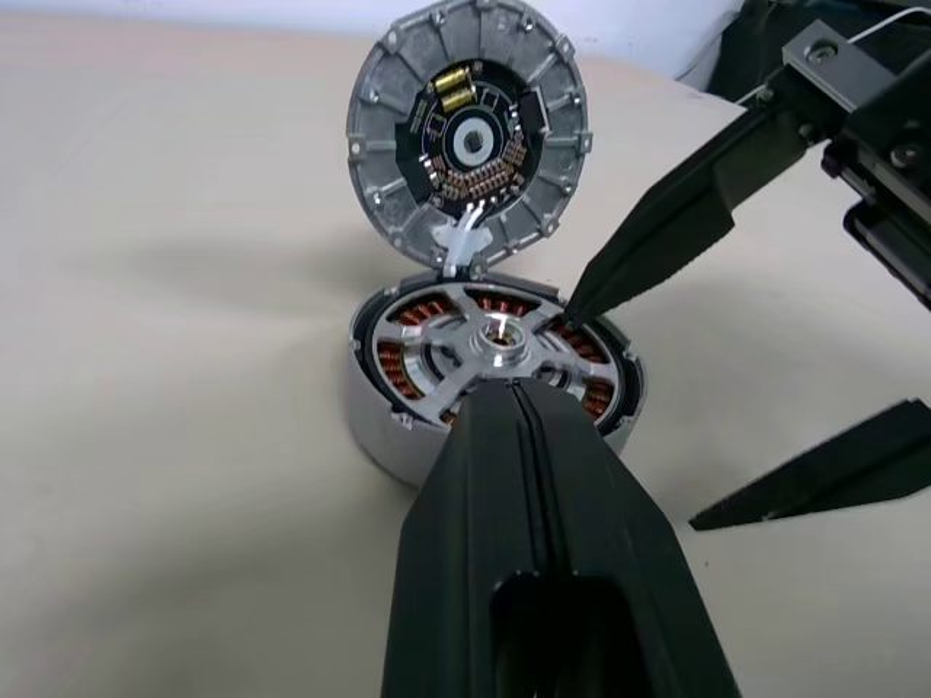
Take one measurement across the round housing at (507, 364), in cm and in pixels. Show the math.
Physical size ≈ 9.2 cm
Edges: (348, 392), (629, 343)
Size in pixels = √((629 − 348)² + (392 − 343)²) = 285 px
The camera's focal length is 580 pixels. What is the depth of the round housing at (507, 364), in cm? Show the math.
Distance = focal length × physical size / size in pixels = 580 × 9.2 / 285 = 18.7 cm
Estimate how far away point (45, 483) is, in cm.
14.6
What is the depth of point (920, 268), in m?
0.130
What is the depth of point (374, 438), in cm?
16.3
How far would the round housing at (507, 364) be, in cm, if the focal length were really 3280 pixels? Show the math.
Distance = focal length × physical size / size in pixels = 3280 × 9.2 / 285 = 105.9 cm
